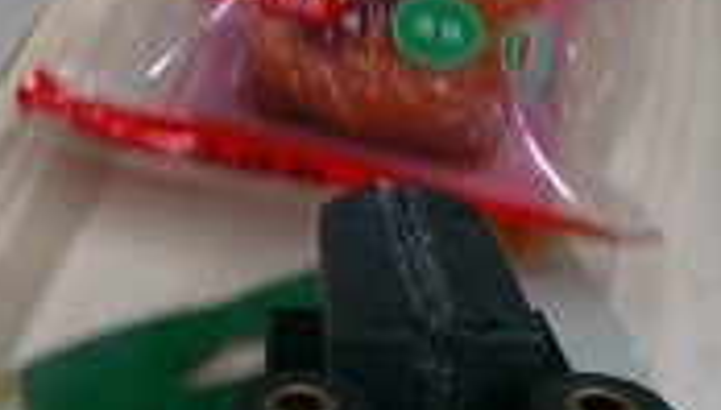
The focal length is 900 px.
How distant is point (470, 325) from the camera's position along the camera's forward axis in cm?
7.7

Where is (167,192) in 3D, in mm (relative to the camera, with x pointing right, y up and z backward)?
(-37, 2, -169)

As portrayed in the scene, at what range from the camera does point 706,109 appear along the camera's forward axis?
0.191 m

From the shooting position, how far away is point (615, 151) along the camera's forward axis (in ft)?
0.603

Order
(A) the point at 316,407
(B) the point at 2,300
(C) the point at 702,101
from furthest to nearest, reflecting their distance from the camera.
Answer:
1. (C) the point at 702,101
2. (B) the point at 2,300
3. (A) the point at 316,407

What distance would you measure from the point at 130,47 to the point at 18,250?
0.167ft

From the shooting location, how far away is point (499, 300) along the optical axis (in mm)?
81

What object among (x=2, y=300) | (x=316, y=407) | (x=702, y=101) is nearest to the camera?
(x=316, y=407)

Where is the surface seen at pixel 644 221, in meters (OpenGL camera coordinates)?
(0.054, -0.003, -0.176)

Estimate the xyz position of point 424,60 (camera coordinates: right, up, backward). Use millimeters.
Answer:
(11, 26, -164)

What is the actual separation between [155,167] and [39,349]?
0.041m

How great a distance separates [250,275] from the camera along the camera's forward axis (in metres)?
0.162

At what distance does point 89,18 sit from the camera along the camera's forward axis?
189mm

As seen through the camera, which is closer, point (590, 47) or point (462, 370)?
point (462, 370)

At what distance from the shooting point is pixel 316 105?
16.1cm

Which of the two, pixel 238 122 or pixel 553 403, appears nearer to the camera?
pixel 553 403

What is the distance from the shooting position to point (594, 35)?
199 millimetres

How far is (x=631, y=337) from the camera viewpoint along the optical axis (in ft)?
0.527

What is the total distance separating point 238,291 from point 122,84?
2.07 inches

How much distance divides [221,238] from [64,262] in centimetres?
2.9

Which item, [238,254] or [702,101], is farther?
[702,101]

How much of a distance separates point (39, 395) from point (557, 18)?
0.119 meters
